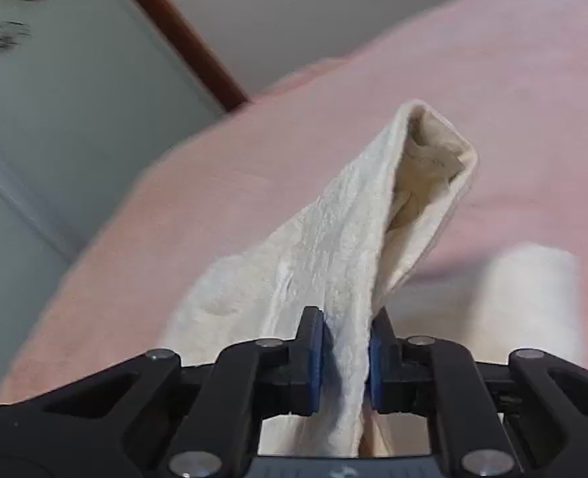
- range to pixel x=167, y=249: 25.0 inches
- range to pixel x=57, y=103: 48.8 inches
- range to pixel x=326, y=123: 23.1 inches
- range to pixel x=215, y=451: 2.5 inches
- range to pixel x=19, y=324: 40.3 inches
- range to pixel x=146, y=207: 33.0 inches
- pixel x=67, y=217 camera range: 47.0 inches
